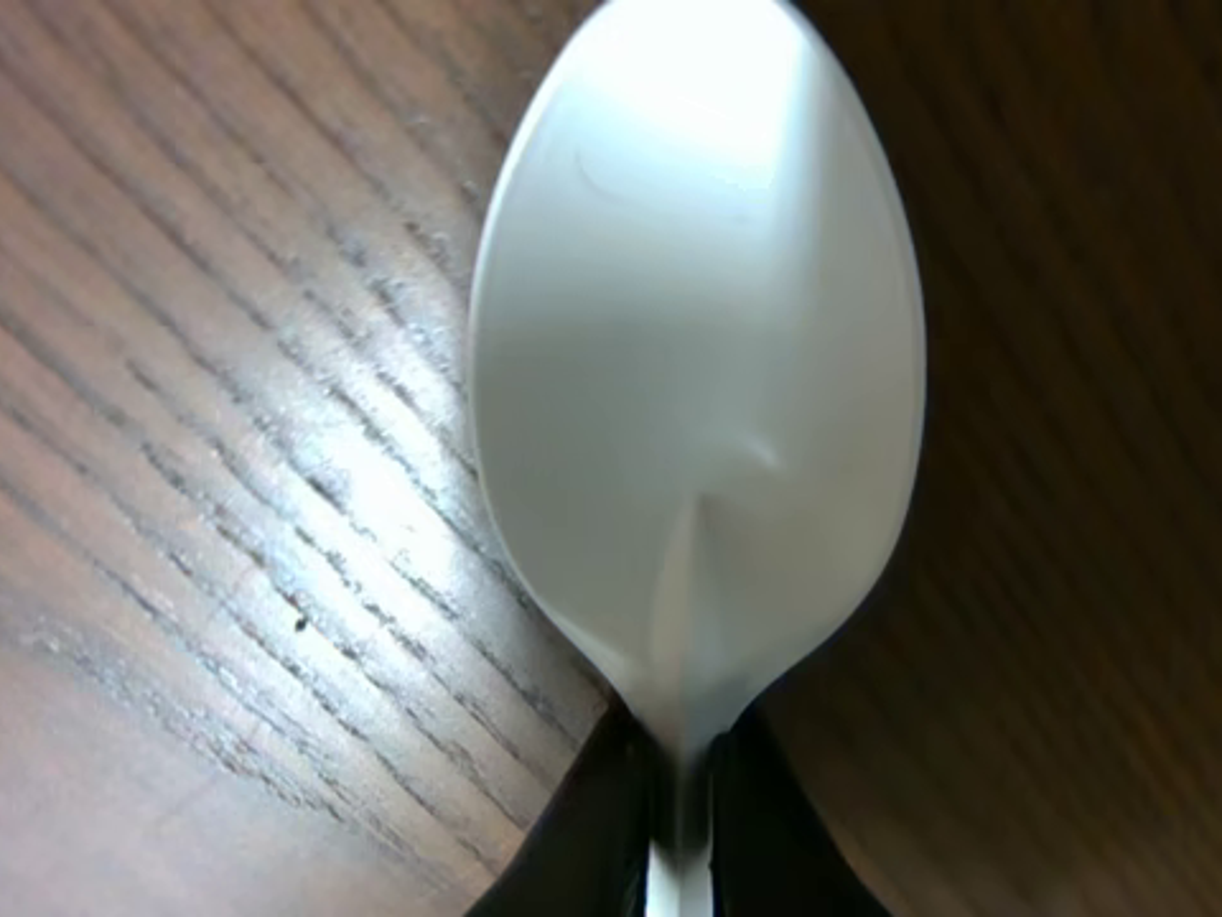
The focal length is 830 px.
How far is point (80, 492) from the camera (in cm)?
8.3
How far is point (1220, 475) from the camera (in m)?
0.082
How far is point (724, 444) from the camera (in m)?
0.076
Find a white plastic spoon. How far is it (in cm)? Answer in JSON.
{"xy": [701, 322], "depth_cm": 7.2}
